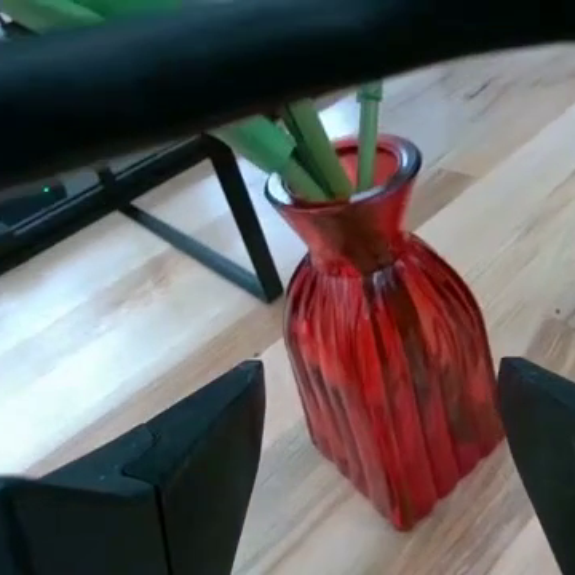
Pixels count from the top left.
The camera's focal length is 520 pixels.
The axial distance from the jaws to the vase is 3cm.
